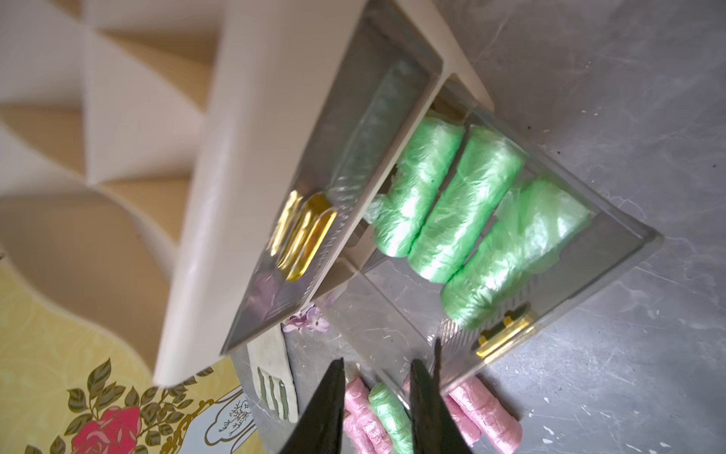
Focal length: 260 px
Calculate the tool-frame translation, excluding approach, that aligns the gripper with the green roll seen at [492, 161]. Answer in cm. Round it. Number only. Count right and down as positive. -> 7, -5
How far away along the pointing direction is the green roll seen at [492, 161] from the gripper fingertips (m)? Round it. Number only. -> 0.09
